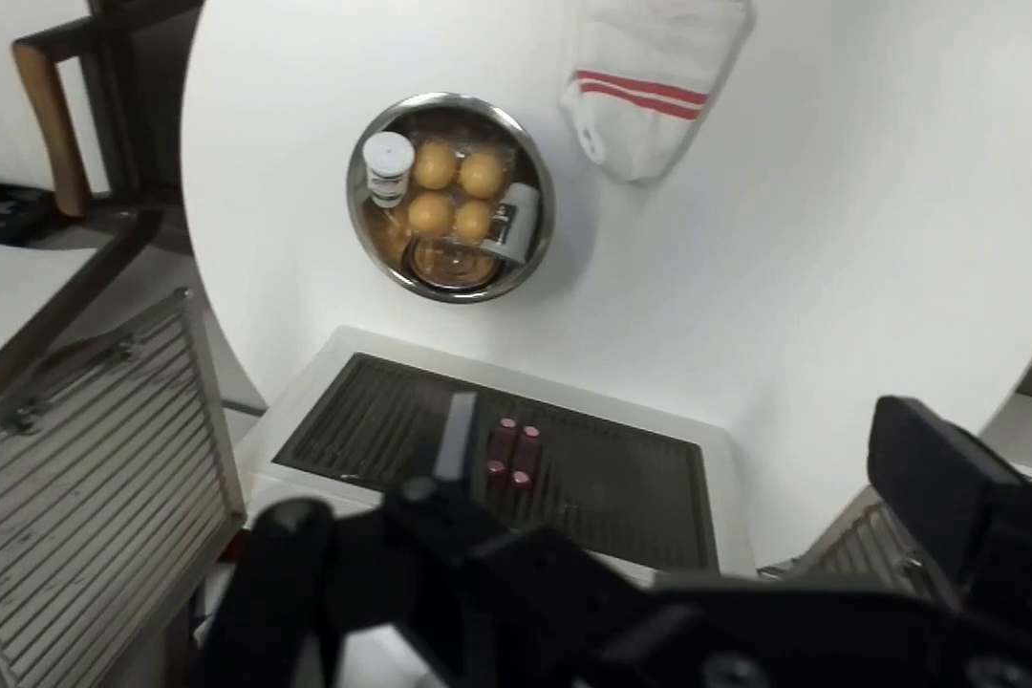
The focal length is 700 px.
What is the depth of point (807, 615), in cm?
9.4
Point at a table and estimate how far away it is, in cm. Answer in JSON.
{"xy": [837, 192], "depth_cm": 66.1}
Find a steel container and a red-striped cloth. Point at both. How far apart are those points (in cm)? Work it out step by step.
Steel container: at (548, 204), depth ≈ 67.0 cm
Red-striped cloth: at (641, 135), depth ≈ 64.2 cm
Offset across the image ≈ 10.3 cm
Depth offset = 67.0 - 64.2 = 2.8 cm
Straight-line distance = √(offset across the image² + depth offset²) = √(10.3² + 2.8²) = 10.7 cm
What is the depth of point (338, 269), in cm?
78.3
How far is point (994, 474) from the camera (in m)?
0.127
